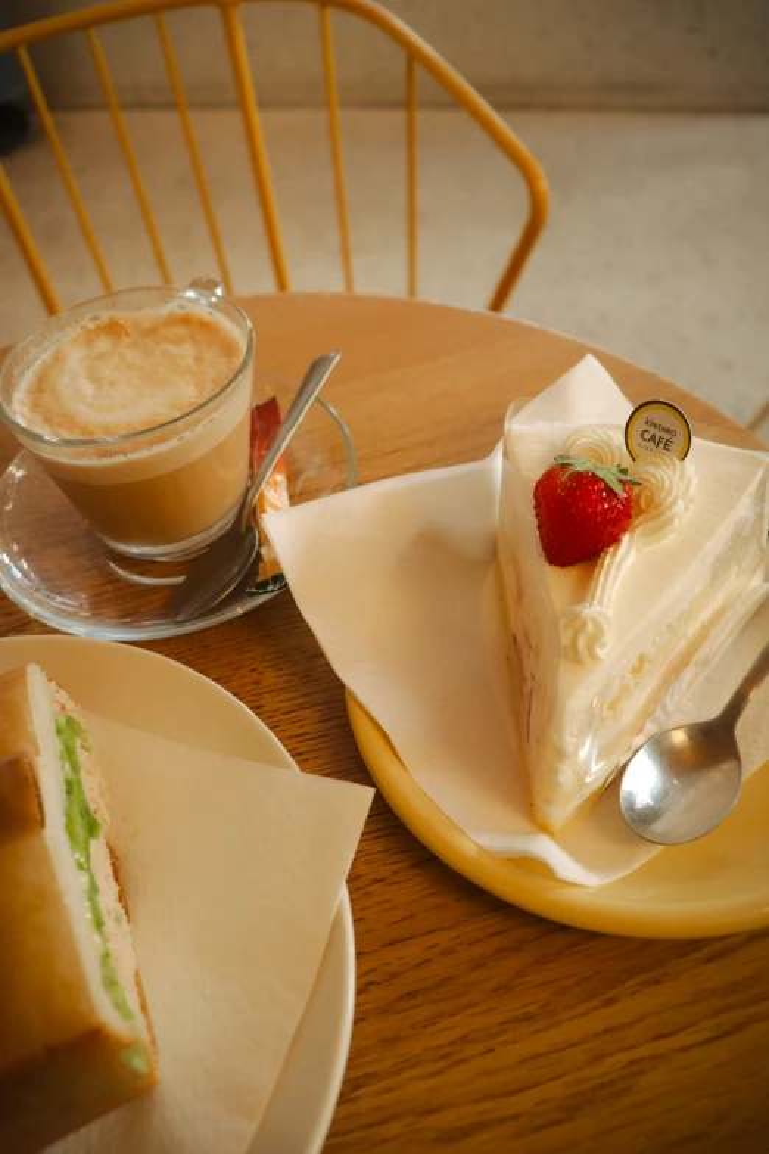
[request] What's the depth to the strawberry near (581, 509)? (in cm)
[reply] About 29.2 centimetres.
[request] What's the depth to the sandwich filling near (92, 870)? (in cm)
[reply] About 25.6 centimetres.
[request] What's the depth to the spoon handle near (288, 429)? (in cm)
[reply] About 35.6 centimetres.
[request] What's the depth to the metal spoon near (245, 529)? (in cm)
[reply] About 34.2 centimetres.
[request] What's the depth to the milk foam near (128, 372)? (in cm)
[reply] About 33.3 centimetres.
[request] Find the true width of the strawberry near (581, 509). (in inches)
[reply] About 1.1 inches.
